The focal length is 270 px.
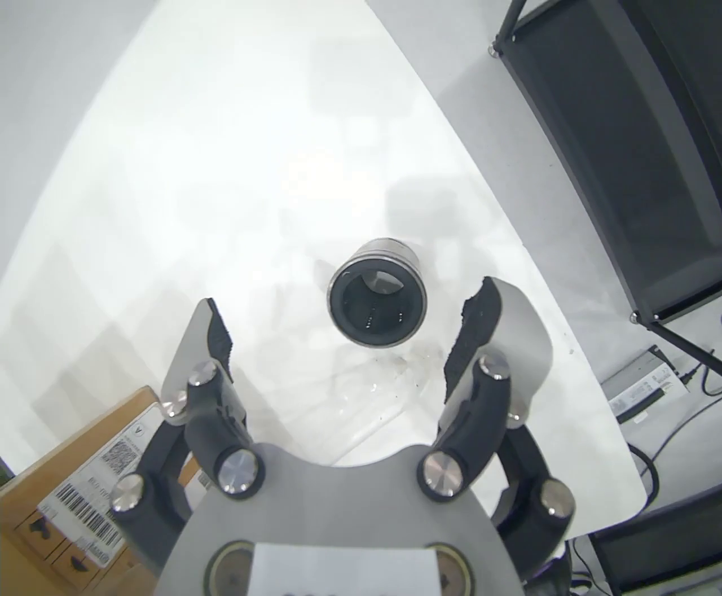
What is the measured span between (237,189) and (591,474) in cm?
38.8

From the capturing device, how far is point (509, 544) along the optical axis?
0.191ft

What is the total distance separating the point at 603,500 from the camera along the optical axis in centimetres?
21.6

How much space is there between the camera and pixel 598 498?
0.712ft

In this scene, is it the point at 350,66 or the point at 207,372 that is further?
the point at 350,66

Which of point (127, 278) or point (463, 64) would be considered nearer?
point (127, 278)

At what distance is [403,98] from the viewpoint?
163mm

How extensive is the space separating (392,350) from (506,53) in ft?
2.487

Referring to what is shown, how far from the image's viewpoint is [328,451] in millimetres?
269

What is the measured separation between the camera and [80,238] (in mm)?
258

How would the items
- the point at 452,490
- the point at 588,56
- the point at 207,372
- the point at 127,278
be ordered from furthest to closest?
the point at 588,56 → the point at 127,278 → the point at 207,372 → the point at 452,490

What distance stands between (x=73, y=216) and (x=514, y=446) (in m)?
0.388

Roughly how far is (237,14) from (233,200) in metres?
0.127

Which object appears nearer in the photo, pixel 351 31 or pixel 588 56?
pixel 351 31

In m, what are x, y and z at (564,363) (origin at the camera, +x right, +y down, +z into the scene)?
(0.162, 0.057, 0.190)

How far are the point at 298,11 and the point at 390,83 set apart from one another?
0.078 m

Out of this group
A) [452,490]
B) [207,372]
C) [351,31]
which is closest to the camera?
[452,490]

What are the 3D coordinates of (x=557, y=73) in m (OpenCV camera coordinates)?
(0.471, -0.479, 0.543)

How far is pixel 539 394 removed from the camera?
0.662 ft

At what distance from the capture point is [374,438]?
251 mm

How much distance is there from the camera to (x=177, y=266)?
0.785 feet

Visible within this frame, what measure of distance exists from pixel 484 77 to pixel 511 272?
0.710 m

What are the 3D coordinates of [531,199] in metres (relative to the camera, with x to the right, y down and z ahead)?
(0.465, -0.222, 0.654)
